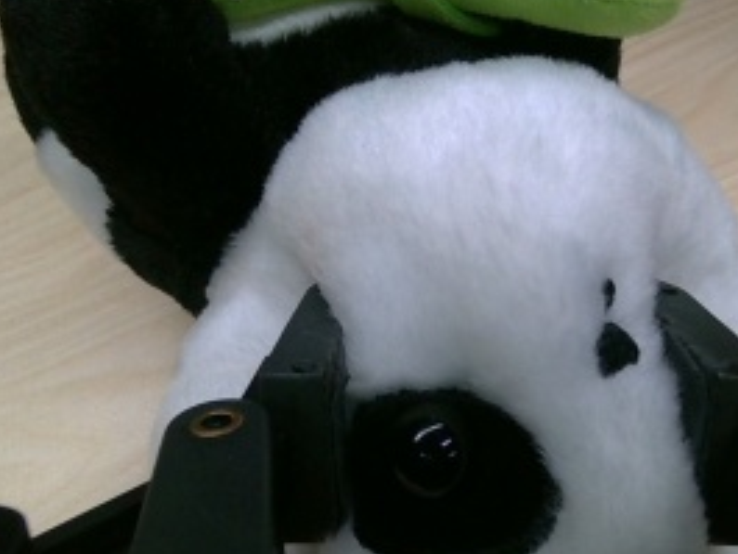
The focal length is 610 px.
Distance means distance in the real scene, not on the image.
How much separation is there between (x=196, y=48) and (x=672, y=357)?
0.080 metres

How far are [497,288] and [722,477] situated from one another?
0.038 meters

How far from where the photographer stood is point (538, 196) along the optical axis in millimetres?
77

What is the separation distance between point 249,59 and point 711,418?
3.33 inches

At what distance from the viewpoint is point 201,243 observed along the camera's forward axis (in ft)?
0.373

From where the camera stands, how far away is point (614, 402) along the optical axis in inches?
3.01

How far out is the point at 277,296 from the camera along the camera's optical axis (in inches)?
4.05

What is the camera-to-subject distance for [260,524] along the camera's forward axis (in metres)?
0.055

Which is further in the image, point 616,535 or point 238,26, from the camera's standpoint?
point 238,26

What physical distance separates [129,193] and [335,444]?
0.179ft

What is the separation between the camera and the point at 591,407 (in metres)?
0.076

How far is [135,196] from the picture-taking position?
0.338 ft

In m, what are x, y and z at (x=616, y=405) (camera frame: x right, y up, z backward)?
(0.033, -0.017, -0.076)

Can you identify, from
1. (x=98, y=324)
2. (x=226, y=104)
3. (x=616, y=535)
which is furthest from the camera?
(x=98, y=324)

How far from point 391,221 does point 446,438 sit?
3.0 cm

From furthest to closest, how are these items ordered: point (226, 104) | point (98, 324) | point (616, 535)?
point (98, 324) > point (226, 104) > point (616, 535)

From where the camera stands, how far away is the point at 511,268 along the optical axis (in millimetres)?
76

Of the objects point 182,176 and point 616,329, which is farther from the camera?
point 182,176

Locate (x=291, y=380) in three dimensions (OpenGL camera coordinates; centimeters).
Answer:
(-0.9, -1.3, -7.5)

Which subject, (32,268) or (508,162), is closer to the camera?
(508,162)

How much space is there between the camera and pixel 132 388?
0.627 feet

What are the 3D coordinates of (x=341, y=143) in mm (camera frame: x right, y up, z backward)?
(-4, 19, -86)

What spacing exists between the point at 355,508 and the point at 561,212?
4.9 cm
